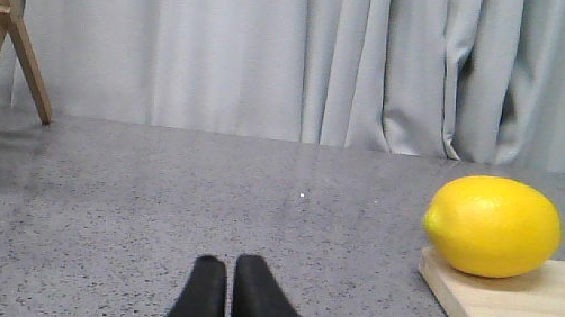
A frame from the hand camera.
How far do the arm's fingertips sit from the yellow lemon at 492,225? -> The straight-line distance between the gripper tips and the yellow lemon at 492,225 is 26.6 cm.
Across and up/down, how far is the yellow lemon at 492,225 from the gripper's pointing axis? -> In gripper coordinates, pointing the fingers straight at the yellow lemon at 492,225 calls for a shift of 15.8 cm to the right and 9.4 cm down.
